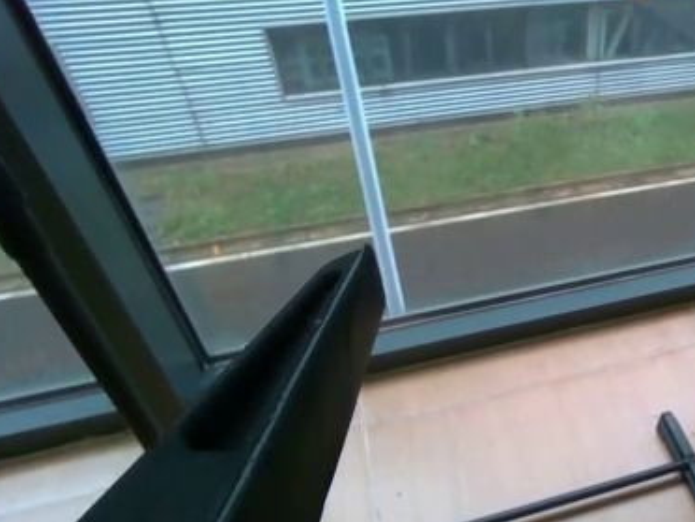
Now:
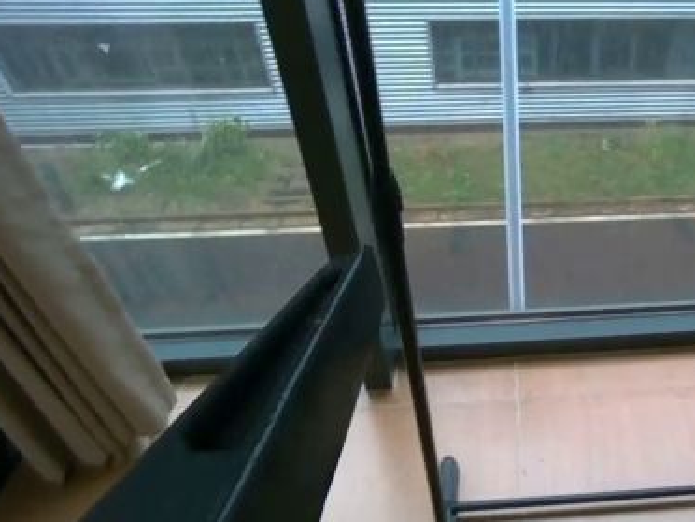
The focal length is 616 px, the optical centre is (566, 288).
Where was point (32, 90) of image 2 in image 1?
out of view
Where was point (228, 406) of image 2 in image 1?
on the gripper
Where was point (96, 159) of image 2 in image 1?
out of view
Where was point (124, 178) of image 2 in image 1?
out of view
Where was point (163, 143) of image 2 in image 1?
out of view
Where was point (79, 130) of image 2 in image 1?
out of view
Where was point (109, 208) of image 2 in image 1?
out of view
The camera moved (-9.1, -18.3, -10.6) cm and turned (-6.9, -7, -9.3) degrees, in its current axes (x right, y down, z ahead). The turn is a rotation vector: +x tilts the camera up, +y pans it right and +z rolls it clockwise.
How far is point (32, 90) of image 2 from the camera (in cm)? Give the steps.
In image 1: out of view, so can't triangulate
Depth by eye ~ 84.8 cm
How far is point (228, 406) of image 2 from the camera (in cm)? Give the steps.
In image 1: it moves with the camera, so can't triangulate
Depth by eye ~ 15.0 cm
